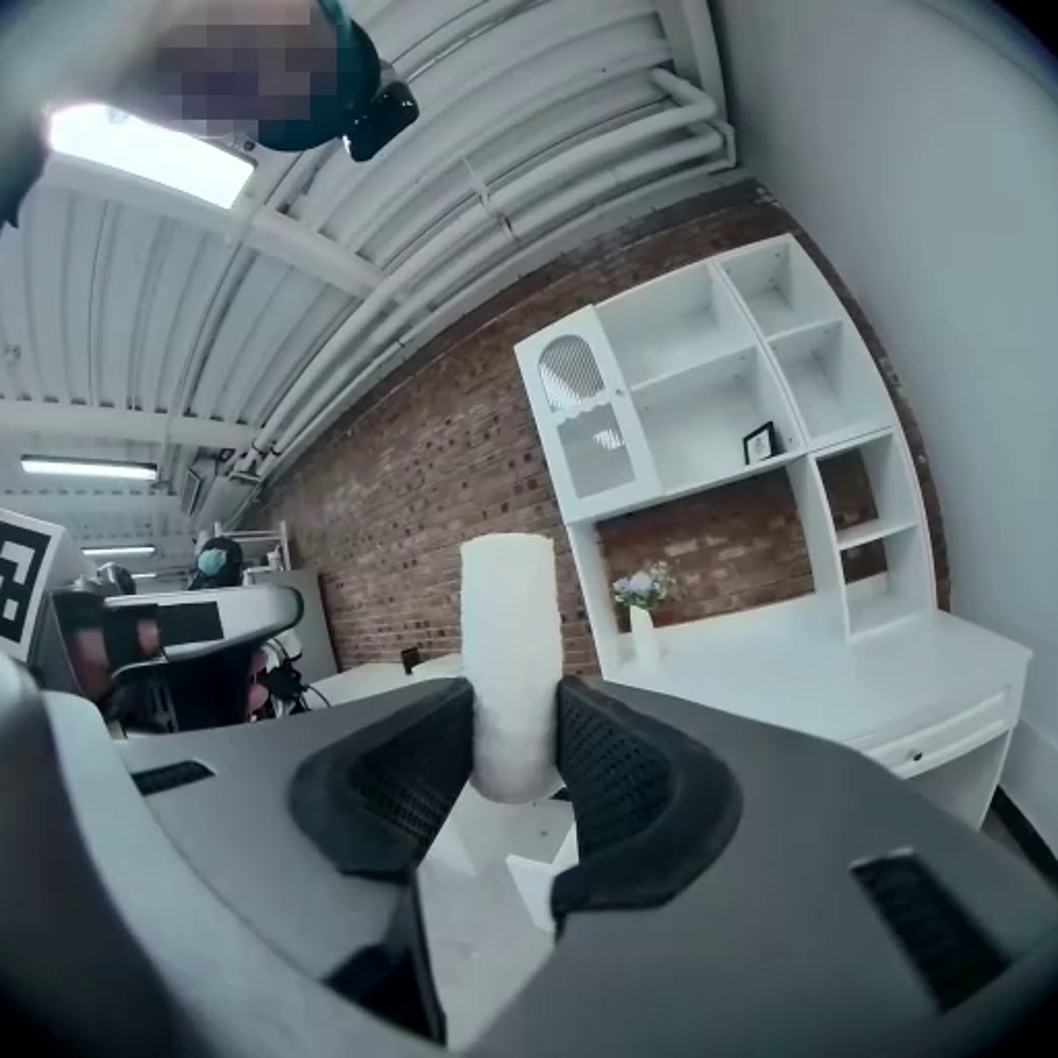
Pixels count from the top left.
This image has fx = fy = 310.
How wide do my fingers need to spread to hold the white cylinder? about 1.4 inches
